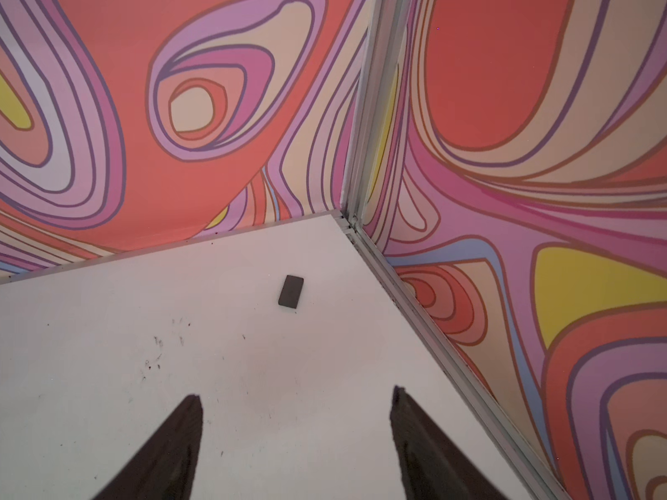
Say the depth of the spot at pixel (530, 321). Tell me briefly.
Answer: It's roughly 312 millimeters from the lens.
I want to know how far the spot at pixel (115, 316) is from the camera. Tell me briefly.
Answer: Approximately 320 millimeters.
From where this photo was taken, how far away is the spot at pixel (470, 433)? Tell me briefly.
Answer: Depth: 297 millimeters.
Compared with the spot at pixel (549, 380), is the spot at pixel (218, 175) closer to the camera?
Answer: nope
